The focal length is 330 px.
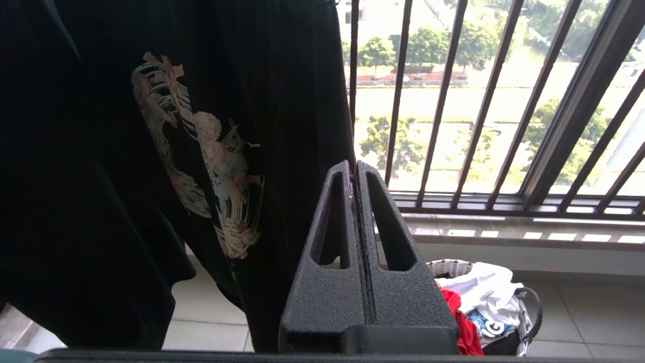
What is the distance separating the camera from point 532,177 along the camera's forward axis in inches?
44.08

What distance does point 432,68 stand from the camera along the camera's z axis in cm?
87.6

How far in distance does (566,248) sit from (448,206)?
429mm

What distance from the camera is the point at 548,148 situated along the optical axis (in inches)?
40.61

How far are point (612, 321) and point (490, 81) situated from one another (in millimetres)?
1009

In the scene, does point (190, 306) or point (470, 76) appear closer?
point (470, 76)

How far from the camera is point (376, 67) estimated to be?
34.74 inches

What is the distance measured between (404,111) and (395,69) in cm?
13.8

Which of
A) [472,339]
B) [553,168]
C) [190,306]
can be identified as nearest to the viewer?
[472,339]

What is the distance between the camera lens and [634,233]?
1124mm

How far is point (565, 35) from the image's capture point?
2.587ft

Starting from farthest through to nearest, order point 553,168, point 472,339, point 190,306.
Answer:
1. point 190,306
2. point 553,168
3. point 472,339

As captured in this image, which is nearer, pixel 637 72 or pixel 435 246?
pixel 637 72

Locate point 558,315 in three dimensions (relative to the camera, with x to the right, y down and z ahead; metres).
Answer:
(0.867, 0.479, 1.180)

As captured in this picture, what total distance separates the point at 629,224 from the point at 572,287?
301 mm

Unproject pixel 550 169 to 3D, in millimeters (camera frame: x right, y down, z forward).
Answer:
(751, -50, 1060)

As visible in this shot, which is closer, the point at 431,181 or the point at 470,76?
the point at 470,76

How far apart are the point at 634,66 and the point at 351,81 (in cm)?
73.7

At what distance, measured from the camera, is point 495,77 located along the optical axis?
870mm

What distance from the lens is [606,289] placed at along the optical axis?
123.8cm

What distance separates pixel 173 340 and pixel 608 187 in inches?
64.41

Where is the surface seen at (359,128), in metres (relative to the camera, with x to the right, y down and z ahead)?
(0.119, -0.175, 1.024)

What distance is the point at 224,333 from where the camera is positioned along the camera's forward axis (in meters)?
1.193
